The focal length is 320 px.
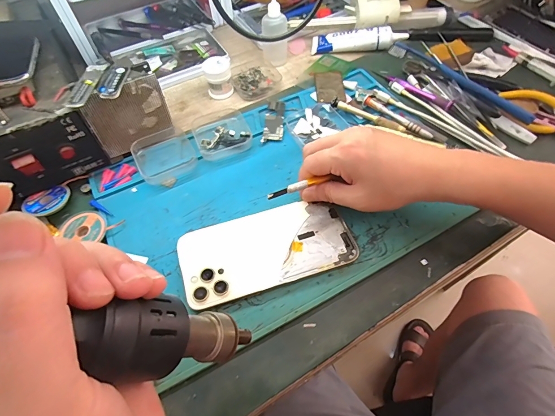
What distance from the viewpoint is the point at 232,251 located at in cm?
30.1

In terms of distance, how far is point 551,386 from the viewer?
1.457 ft

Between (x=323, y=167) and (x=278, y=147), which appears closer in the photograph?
(x=323, y=167)

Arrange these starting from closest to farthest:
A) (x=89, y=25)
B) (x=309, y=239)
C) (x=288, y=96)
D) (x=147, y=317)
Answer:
(x=147, y=317) < (x=309, y=239) < (x=288, y=96) < (x=89, y=25)

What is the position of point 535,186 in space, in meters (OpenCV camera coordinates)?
(0.196, -0.016, 0.246)

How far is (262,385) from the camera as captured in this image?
0.813 feet

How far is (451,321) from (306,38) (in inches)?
22.00

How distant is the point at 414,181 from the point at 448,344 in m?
0.443

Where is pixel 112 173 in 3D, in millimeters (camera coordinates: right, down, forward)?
(-182, -39, 358)

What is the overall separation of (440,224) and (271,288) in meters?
0.177

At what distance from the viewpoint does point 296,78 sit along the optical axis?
1.453 feet

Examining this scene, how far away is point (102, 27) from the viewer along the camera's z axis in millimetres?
524

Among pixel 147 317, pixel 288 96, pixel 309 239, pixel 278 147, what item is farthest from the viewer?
pixel 288 96

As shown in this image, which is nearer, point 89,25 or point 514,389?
point 514,389

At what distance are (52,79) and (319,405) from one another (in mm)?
482

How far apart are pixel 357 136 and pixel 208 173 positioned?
0.167 m

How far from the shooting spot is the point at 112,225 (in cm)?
31.8

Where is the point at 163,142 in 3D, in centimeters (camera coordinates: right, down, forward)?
(-13.4, -7.7, 38.1)

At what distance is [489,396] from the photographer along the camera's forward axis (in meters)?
0.458

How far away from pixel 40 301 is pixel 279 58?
0.464m

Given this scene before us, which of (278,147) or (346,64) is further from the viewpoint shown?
(346,64)

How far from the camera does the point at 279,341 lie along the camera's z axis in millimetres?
266

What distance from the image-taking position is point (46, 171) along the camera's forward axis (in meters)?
0.331
